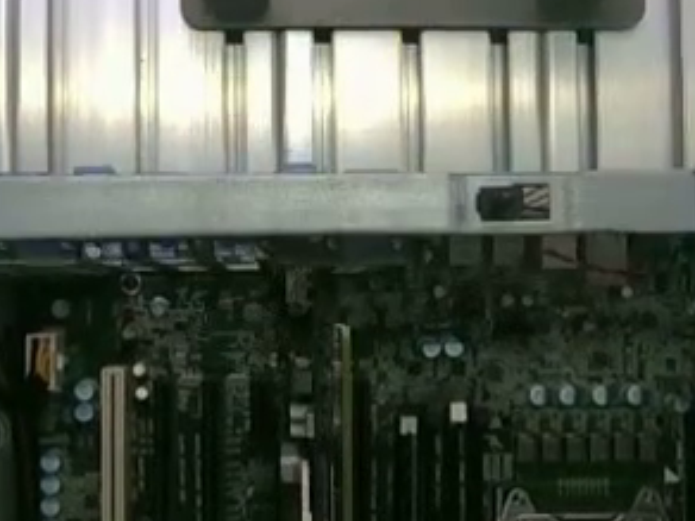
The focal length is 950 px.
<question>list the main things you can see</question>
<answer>circuit board, metal chassis bar, expansion slots, capacitors</answer>
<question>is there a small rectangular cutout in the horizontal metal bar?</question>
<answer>yes, towards the right</answer>
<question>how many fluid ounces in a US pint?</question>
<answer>A US pint is 16 US fluid ounces.</answer>
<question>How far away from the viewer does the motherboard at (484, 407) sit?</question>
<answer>about 396mm</answer>
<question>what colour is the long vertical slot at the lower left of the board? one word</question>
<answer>Beige</answer>
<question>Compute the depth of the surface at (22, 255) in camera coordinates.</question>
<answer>about 284mm</answer>
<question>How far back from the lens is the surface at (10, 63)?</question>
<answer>about 414mm</answer>
